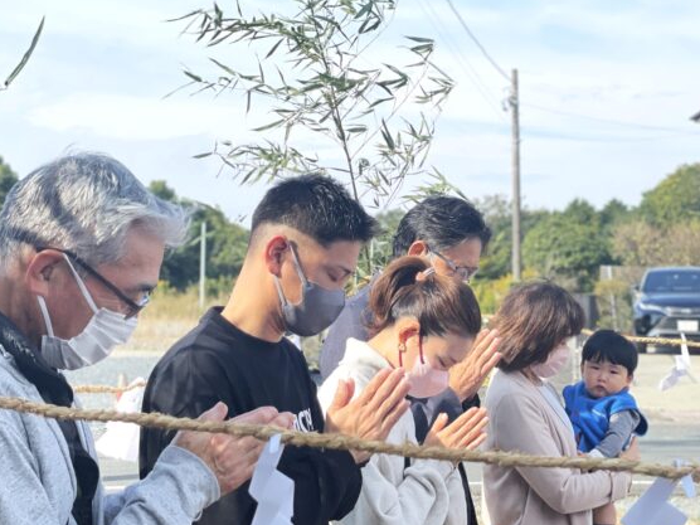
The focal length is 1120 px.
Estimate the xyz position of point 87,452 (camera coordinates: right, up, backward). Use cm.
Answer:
(-49, -35, -210)

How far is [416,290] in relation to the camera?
10.5 feet

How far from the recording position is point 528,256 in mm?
34466

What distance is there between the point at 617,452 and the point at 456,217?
1.05 meters

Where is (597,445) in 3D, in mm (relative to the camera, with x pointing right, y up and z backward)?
(942, -695, -4232)

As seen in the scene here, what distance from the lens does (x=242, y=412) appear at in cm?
247

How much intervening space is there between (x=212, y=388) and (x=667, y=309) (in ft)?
62.7

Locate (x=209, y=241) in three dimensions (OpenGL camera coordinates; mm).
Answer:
(-4746, 726, -37947)

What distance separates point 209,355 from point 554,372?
5.62 feet

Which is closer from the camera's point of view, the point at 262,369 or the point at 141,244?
the point at 141,244

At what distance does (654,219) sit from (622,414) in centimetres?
4537

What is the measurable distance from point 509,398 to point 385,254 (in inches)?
67.8

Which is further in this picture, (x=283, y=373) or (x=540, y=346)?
(x=540, y=346)

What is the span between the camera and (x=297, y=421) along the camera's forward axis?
2.56 m

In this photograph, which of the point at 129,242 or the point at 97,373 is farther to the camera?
the point at 97,373

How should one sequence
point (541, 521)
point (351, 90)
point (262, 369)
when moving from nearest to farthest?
point (262, 369)
point (541, 521)
point (351, 90)

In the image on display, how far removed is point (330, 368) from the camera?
3.67 metres

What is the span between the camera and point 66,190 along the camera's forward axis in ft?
6.83

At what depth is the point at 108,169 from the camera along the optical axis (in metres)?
2.14

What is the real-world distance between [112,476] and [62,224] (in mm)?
7500

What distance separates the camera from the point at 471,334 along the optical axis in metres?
3.15

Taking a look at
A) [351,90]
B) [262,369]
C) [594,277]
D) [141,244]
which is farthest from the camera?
[594,277]

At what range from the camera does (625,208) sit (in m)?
55.7
